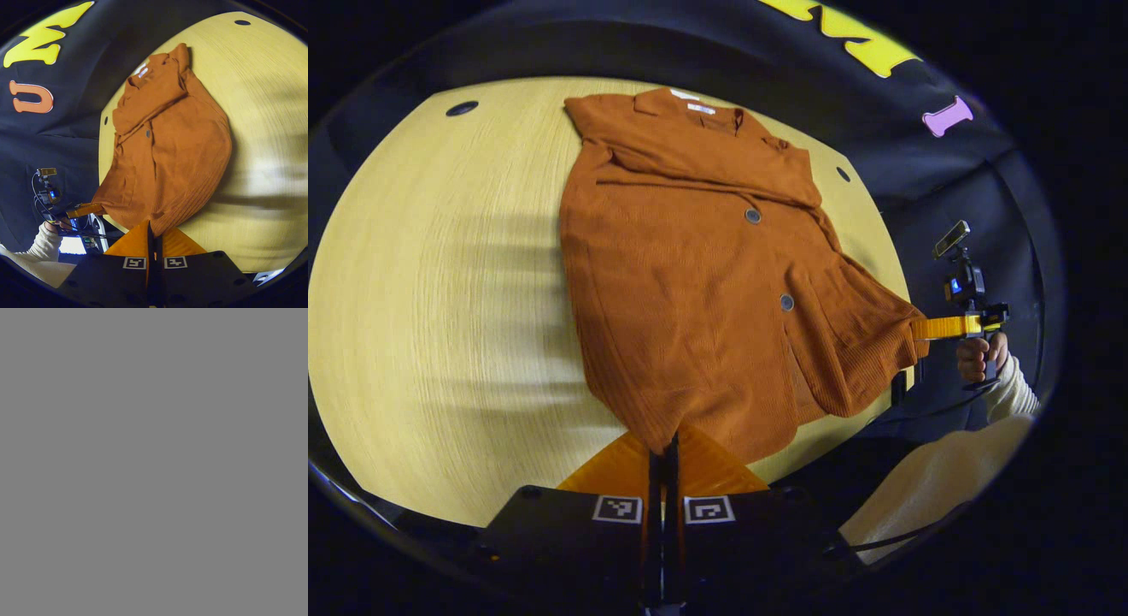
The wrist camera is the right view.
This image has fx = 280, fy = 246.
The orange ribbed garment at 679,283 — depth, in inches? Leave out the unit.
11.4
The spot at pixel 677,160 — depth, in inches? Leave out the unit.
12.6
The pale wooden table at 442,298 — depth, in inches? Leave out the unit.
6.1
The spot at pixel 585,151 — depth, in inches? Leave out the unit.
10.4
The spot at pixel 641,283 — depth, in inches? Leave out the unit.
10.3
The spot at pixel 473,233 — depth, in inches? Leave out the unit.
7.2
